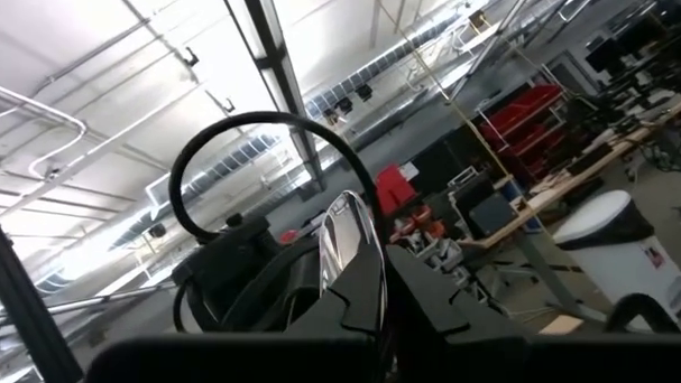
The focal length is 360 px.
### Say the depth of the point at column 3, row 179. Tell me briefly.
About 2.78 m from the camera.

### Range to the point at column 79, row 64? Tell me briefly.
Looks like 2.37 m.

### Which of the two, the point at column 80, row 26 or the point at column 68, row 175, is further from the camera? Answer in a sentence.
That's the point at column 68, row 175.

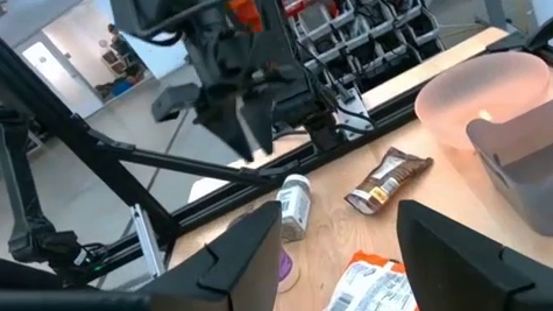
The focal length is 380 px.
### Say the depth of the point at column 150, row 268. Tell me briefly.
About 0.68 m from the camera.

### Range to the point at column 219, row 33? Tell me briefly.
Looks like 0.41 m.

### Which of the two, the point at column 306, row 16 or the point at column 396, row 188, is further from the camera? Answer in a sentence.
That's the point at column 306, row 16.

